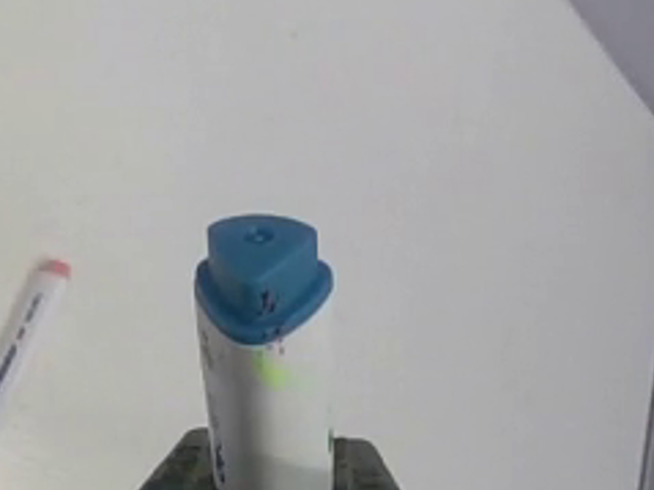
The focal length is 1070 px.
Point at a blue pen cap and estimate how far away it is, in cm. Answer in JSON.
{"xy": [266, 283], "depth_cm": 10.3}
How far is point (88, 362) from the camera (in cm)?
44.0
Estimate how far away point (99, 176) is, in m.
0.448
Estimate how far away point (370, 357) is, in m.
0.579
